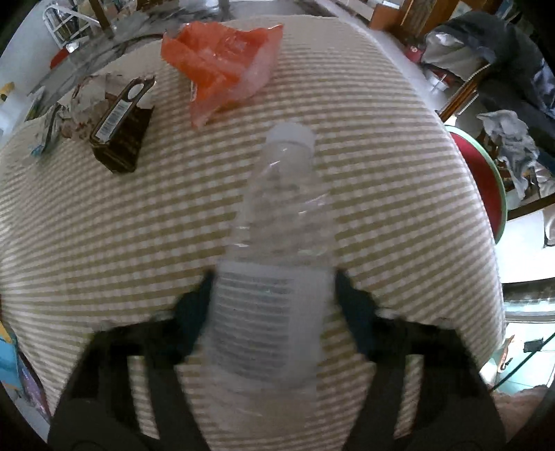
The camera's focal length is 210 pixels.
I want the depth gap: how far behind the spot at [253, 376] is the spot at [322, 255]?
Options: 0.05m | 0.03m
0.03m
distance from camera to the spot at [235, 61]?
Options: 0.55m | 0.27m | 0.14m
0.14m
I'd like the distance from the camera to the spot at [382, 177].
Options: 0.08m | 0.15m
0.15m
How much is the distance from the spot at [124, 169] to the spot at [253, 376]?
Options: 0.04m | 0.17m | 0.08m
0.17m
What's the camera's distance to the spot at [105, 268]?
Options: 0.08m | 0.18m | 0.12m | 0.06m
0.12m
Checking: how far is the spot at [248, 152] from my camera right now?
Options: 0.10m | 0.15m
0.15m
